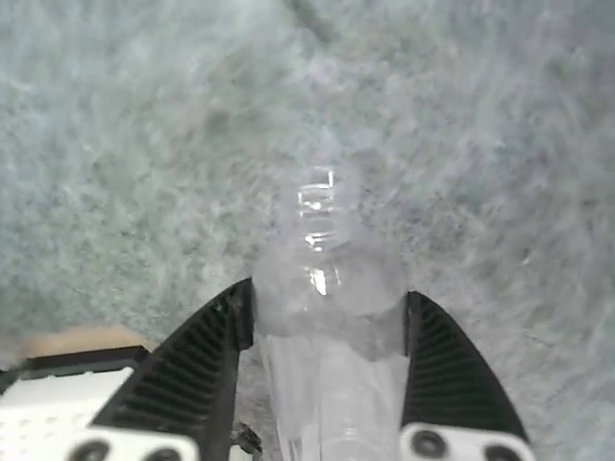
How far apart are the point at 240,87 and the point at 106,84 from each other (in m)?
0.036

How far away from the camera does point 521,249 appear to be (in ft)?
0.432

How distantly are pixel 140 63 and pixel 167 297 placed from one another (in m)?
0.074

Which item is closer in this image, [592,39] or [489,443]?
[489,443]

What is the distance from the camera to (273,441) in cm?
17.7

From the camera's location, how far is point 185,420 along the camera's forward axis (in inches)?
3.30

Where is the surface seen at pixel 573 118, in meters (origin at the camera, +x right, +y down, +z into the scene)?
(0.067, -0.030, 0.114)

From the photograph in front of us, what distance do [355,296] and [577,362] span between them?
0.089 metres

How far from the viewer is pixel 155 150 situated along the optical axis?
0.122 metres

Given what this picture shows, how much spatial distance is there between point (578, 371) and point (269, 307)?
113 millimetres

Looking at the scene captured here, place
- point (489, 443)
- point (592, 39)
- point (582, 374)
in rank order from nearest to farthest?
point (489, 443) < point (592, 39) < point (582, 374)

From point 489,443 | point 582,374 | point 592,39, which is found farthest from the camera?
point 582,374

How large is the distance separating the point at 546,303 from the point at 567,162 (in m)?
0.047

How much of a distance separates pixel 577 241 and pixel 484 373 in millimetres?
60

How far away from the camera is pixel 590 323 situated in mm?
144

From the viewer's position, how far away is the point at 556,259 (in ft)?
0.436

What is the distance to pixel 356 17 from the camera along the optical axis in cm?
10.5

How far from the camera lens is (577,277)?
136 millimetres

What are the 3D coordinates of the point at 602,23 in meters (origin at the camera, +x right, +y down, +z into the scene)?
(0.069, -0.050, 0.104)

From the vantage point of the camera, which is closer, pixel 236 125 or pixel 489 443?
pixel 489 443

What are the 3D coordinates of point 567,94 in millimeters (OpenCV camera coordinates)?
(64, -35, 111)

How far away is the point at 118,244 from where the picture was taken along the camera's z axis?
137mm
